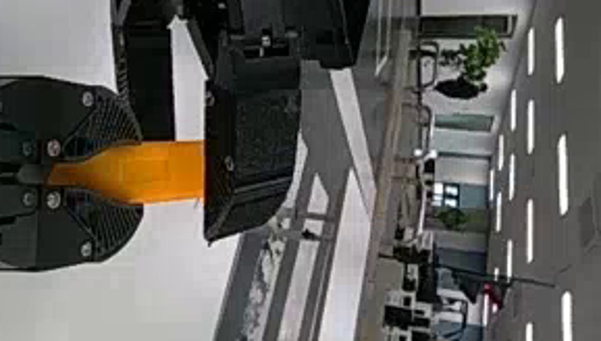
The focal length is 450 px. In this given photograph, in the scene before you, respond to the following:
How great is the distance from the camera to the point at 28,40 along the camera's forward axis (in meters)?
0.30

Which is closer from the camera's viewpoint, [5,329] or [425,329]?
[5,329]

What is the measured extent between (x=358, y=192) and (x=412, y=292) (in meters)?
8.21

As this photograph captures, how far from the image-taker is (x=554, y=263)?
269.63 inches

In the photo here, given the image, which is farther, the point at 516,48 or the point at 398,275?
the point at 516,48

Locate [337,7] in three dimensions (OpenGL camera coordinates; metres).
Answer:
(0.042, 0.184, -0.509)

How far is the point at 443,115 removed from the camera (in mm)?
11418

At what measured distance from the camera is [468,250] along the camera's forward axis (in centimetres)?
1160.7

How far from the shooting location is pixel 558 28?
7.82 meters

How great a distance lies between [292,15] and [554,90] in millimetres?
8670

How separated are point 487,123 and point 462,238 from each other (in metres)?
2.96

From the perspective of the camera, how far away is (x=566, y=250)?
20.680ft

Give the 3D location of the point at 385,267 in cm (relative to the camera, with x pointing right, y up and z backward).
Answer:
(129.7, -147.9, -695.2)

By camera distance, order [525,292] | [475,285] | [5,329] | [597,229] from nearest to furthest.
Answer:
[5,329]
[597,229]
[475,285]
[525,292]

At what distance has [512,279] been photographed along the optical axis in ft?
21.26

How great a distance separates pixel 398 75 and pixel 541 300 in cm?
452.4

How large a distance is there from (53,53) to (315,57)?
342mm

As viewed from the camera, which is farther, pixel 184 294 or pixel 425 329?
pixel 425 329

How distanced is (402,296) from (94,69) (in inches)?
368.90

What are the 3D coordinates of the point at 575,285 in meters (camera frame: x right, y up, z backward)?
(3.508, -1.479, -5.870)

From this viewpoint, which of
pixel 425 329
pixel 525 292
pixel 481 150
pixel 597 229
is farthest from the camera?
pixel 481 150

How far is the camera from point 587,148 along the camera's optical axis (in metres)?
5.89

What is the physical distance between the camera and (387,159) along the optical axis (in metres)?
7.39
